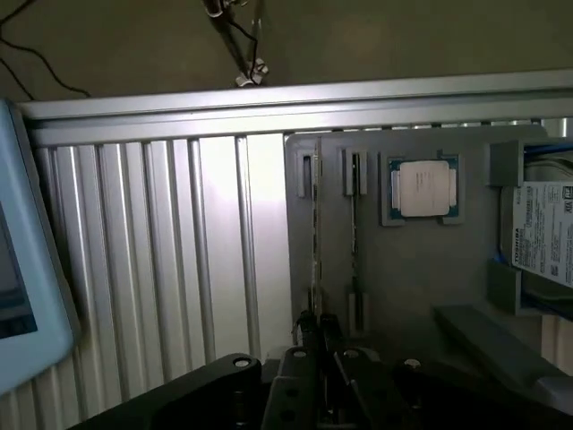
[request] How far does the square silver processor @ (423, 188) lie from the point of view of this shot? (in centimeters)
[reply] Looks like 26.4 cm.
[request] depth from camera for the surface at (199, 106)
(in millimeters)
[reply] The camera is 284 mm from the surface at (199, 106).
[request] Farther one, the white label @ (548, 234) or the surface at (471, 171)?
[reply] The surface at (471, 171) is deeper.
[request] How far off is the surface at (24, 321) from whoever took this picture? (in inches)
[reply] That's 10.4 in.
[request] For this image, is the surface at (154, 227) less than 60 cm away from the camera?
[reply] yes
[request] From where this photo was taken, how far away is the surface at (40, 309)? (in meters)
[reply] It's about 0.262 m away.
